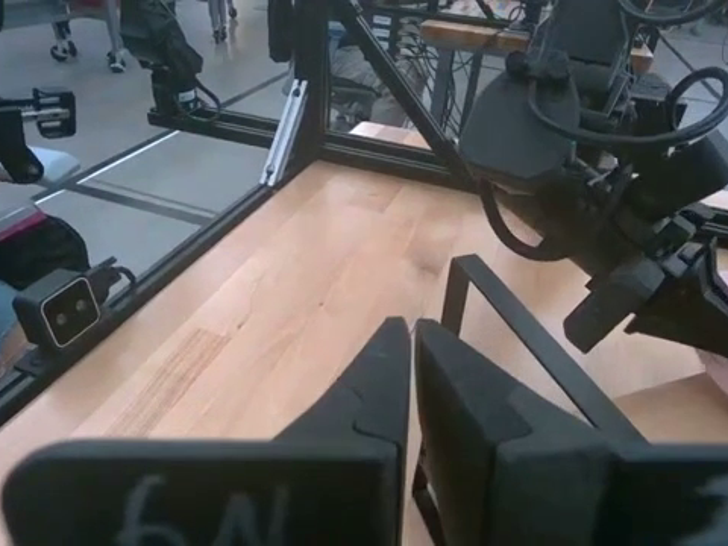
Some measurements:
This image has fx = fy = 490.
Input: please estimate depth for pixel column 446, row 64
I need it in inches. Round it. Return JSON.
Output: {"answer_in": 70}
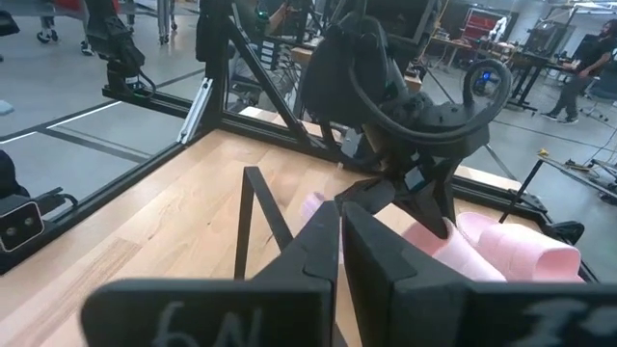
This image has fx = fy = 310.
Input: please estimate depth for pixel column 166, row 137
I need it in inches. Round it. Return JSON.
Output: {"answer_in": 92}
